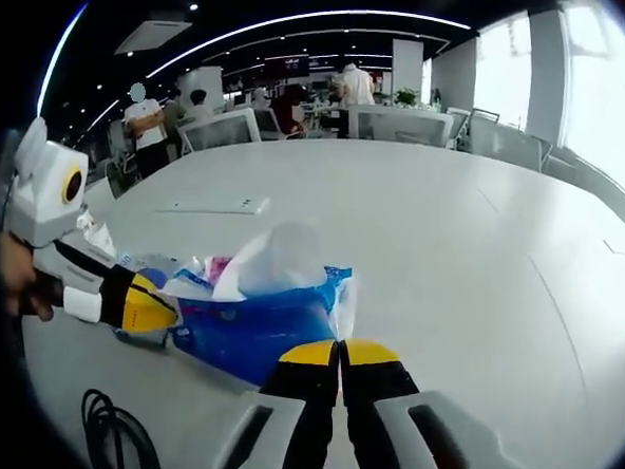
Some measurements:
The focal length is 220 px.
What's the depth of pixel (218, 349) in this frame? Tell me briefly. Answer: In camera coordinates, pixel (218, 349) has a depth of 12.5 cm.
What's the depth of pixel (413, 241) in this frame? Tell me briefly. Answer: In camera coordinates, pixel (413, 241) has a depth of 29.6 cm.
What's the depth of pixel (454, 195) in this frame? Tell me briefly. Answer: In camera coordinates, pixel (454, 195) has a depth of 41.1 cm.
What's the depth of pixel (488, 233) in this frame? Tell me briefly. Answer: In camera coordinates, pixel (488, 233) has a depth of 29.5 cm.
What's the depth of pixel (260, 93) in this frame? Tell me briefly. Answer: In camera coordinates, pixel (260, 93) has a depth of 307.8 cm.
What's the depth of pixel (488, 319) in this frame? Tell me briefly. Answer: In camera coordinates, pixel (488, 319) has a depth of 17.4 cm.
